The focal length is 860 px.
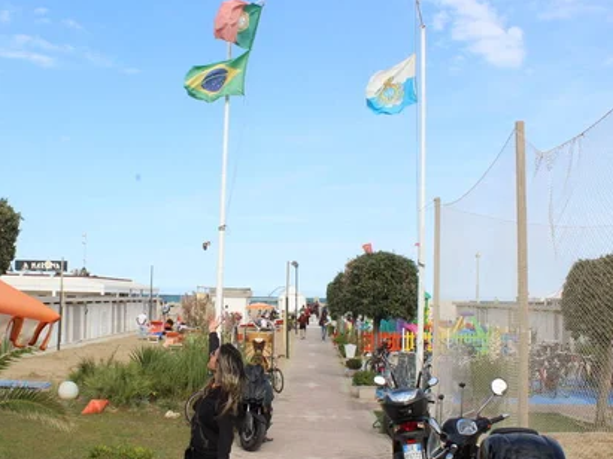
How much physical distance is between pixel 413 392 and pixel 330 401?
37.3 ft

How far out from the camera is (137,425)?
1322cm

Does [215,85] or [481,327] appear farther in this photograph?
[215,85]

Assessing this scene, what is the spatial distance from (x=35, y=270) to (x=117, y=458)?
65.2 meters

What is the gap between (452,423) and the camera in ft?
20.9

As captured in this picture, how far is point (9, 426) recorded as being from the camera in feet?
41.5

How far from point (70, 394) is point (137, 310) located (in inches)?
1696

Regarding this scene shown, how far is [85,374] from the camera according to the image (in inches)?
643

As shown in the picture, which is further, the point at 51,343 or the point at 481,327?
the point at 51,343

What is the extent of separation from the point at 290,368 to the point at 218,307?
13.1m

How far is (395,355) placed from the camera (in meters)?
21.1

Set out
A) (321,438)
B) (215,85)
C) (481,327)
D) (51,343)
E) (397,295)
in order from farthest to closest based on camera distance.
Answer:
(51,343) → (397,295) → (215,85) → (321,438) → (481,327)

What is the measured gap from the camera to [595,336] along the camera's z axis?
623cm

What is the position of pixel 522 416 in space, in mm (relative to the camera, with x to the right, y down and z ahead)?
(1642, 1424, 6684)

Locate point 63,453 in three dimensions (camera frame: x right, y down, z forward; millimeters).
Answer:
(-2969, 2744, 10403)

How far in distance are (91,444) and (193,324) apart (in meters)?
20.8

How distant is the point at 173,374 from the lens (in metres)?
15.2

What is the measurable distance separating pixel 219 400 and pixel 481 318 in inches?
204

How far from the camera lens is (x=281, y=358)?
106ft

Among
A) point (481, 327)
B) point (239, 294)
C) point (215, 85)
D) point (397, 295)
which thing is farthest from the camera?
point (239, 294)

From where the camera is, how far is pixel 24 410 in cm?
818

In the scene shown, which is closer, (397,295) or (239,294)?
(397,295)

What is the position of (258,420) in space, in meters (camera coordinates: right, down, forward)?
(-0.64, 2.56, 11.53)
